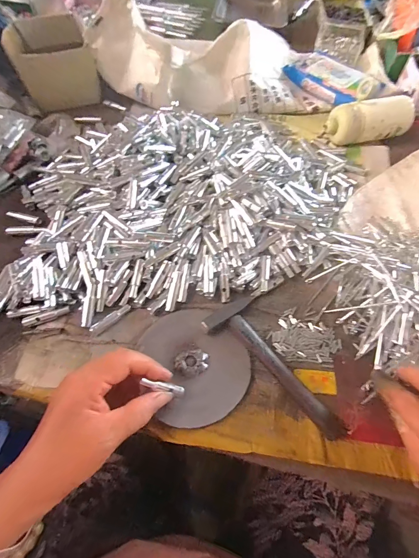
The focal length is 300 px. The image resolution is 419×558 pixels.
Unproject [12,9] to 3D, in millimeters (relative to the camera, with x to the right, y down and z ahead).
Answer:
(-436, -599, 664)

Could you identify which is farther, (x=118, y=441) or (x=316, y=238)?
(x=316, y=238)

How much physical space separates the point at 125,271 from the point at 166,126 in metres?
0.27

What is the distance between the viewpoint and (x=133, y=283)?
375 millimetres

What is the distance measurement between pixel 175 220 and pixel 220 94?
1.063 feet

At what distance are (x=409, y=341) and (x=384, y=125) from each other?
1.309 ft

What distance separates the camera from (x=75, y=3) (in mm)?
770

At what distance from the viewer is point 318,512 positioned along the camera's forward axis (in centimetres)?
37.4

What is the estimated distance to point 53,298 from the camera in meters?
0.36

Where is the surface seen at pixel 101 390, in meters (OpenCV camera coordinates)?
(-0.090, 0.094, 0.252)

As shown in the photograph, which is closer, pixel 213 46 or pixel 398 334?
pixel 398 334

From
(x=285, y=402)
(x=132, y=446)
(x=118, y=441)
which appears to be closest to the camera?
(x=118, y=441)

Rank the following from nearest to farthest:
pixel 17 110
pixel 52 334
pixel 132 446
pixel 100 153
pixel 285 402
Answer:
pixel 285 402 < pixel 52 334 < pixel 132 446 < pixel 100 153 < pixel 17 110

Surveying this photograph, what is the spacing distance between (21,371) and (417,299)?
1.462ft

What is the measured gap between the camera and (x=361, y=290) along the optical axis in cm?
37.0

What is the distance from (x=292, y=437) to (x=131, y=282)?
0.821 feet

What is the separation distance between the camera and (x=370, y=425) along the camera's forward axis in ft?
1.00

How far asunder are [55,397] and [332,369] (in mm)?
281

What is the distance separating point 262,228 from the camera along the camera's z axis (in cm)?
41.5

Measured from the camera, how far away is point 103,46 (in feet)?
1.79

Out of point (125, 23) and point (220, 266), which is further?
point (125, 23)

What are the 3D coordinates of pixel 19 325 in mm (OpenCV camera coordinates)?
(-227, 55, 362)

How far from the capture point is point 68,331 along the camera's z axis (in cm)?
35.2
